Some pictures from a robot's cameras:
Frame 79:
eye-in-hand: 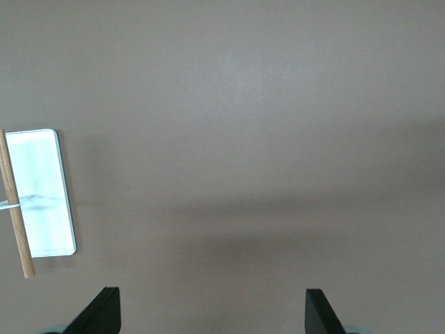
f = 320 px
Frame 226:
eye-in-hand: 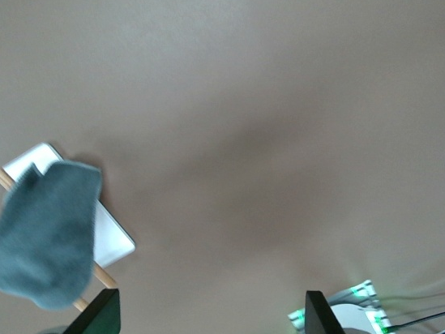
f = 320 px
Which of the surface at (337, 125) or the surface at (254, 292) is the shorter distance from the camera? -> The surface at (337, 125)
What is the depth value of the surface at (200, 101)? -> 51.0 centimetres
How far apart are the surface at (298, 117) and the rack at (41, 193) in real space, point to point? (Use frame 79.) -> 48.9 centimetres
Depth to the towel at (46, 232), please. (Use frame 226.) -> 44.6 centimetres
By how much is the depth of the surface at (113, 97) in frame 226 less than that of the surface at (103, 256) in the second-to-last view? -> 10.3 centimetres
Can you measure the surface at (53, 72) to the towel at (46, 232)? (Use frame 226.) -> 23.8 centimetres
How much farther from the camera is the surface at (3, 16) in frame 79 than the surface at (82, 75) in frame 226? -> 8.2 centimetres
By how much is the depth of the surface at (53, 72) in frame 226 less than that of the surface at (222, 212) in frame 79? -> 8.9 centimetres
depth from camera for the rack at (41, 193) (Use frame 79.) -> 59.4 centimetres
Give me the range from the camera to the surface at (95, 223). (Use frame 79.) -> 59.7 centimetres
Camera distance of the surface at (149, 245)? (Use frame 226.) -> 59.7 centimetres
